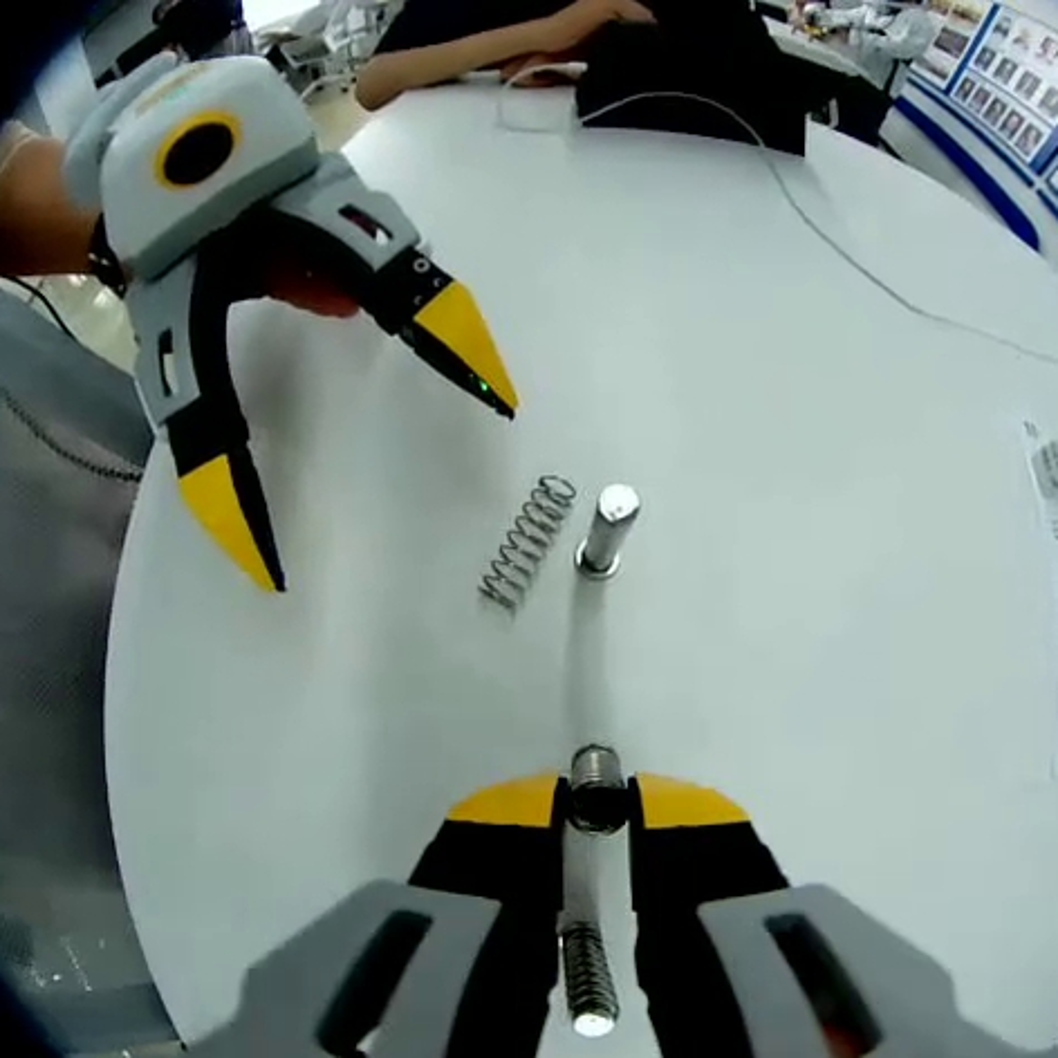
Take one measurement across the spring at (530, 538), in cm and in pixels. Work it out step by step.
Actual span ≈ 5.6 cm
Edges: (496, 600), (563, 479)
Apparent span = √((563 - 496)² + (600 - 479)²) = 138 px
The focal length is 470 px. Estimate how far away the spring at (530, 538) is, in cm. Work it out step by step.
Distance = focal length × actual span / apparent span = 470 × 5.6 / 138 = 19.1 cm
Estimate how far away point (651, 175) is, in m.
0.27
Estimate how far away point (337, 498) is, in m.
0.18
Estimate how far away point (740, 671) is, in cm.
17.7
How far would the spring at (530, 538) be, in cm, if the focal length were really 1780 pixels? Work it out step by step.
Distance = focal length × actual span / apparent span = 1780 × 5.6 / 138 = 72.2 cm
